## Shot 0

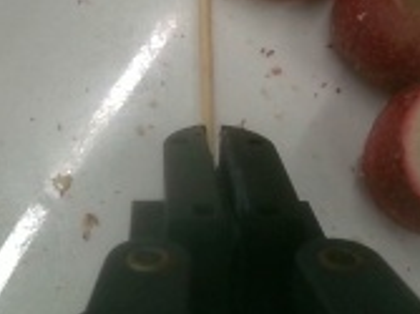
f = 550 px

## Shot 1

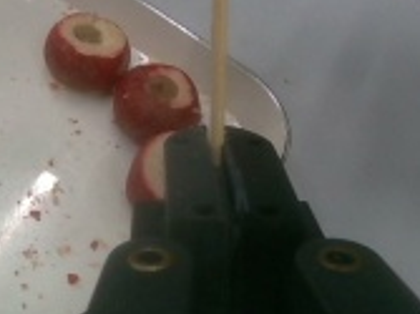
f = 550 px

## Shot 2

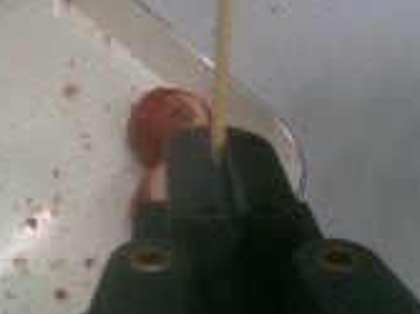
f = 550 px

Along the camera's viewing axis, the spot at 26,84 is 18.4 cm out.
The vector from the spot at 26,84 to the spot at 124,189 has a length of 5.2 cm.
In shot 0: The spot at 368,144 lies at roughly 11.3 cm from the camera.
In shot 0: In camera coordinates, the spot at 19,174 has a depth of 11.0 cm.
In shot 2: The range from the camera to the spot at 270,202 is 8.4 cm.
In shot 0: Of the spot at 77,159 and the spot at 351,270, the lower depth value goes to the spot at 351,270.
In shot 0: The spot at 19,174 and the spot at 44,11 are 3.7 cm apart.
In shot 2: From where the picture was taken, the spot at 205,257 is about 7.8 cm away.
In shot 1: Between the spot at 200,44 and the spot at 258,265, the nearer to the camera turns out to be the spot at 258,265.
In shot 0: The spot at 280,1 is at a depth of 12.7 cm.
